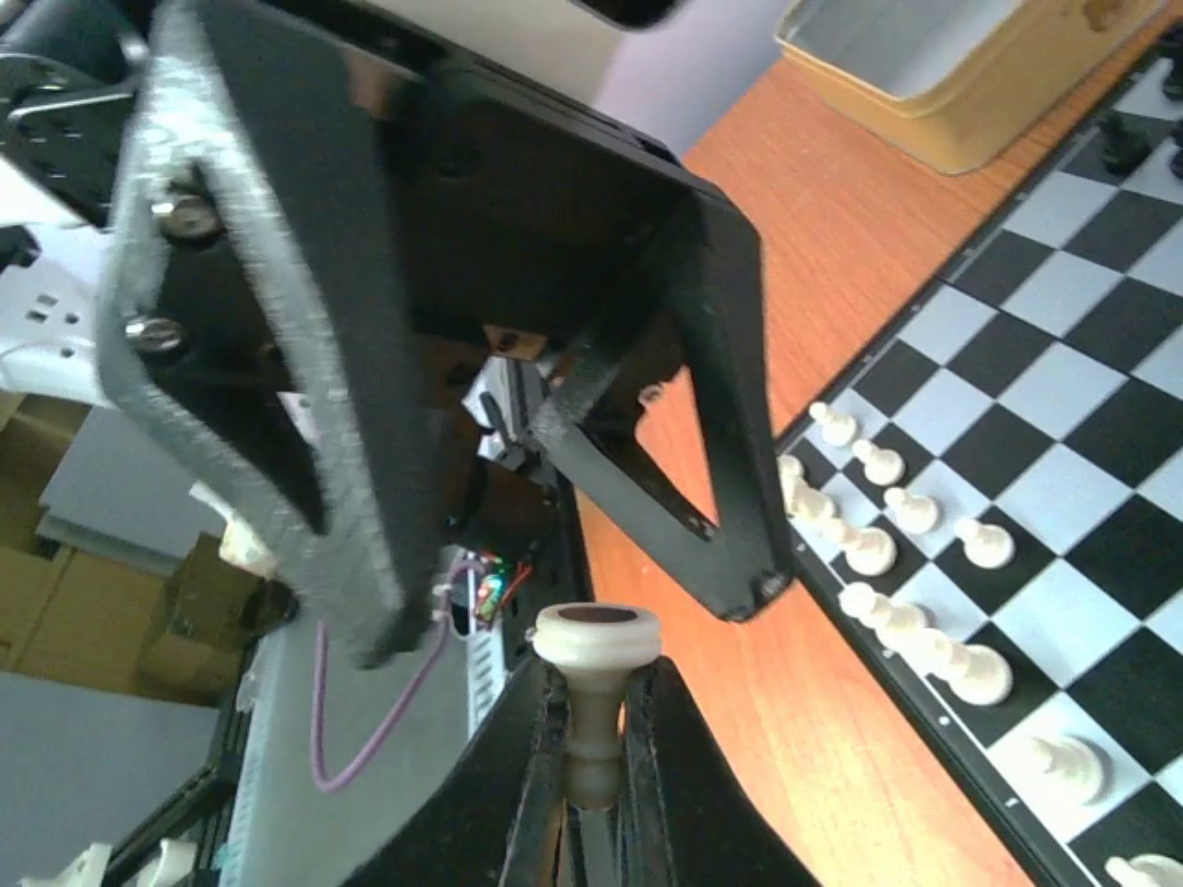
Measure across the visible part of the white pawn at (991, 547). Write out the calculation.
Physical size ≈ 2.0 cm
Edge pixels: (958, 537), (1013, 554)
Apparent size = sqrt((1013 - 958)^2 + (554 - 537)^2) = 58 px
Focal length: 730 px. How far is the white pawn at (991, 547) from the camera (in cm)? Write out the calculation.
Depth = focal length * physical size / apparent size = 730 * 2.0 / 58 = 25.2 cm
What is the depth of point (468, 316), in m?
0.149
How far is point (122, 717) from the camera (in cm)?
267.2
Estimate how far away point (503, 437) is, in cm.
60.0
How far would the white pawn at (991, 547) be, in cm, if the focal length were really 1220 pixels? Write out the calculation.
Depth = focal length * physical size / apparent size = 1220 * 2.0 / 58 = 42.1 cm
